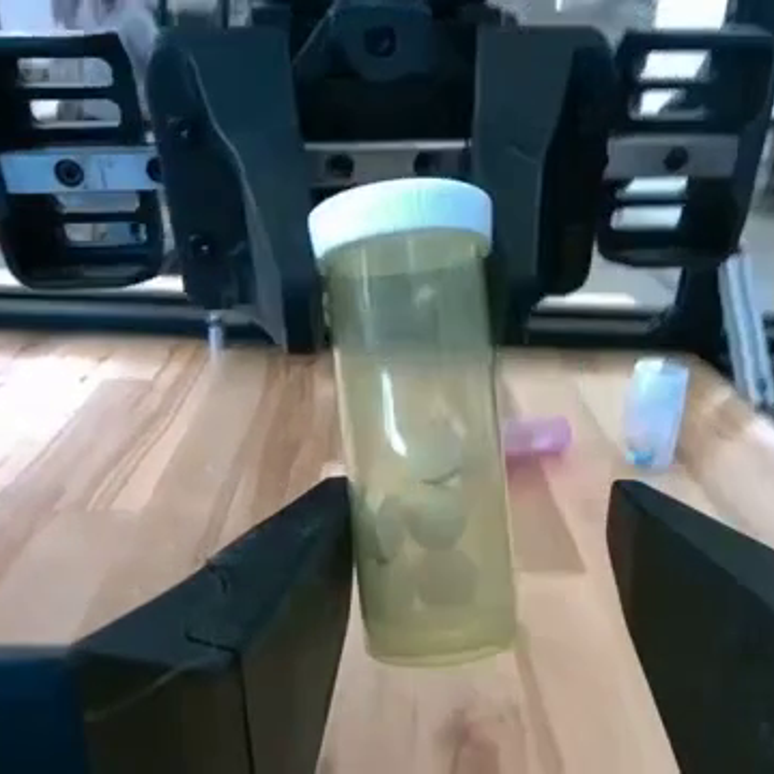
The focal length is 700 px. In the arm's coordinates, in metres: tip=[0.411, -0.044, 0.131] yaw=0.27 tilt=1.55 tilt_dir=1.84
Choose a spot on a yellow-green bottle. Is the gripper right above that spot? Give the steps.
Yellow-green bottle: pixel (424, 463)
Going straight down, the gripper lands: below the image
Error right in the image ≈ -0.012 m
Error up in the image ≈ -0.011 m (as if seen from straight overhead; perspective puts the point's pixel above the landing spot)
Image right, in the arm's axes = (cos(yaw), sin(yaw)) = (cos(0.27), sin(0.27)) = (0.964, 0.267)
Image up, in the arm's axes = (-sin(yaw), cos(yaw)) = (-0.267, 0.964)
Move = error right × image right + error up × image up = -0.012 × (0.964, 0.267) + (-0.011) × (-0.267, 0.964) = (-0.009, -0.014) m
Goal = tip + move = (0.411, -0.044) + (-0.009, -0.014) = (0.402, -0.058) m
Length of the move = √((-0.009)² + (-0.014)²) = 0.017 m
Lined up (within 0.02 m)? 0.017 < 0.02, so yes
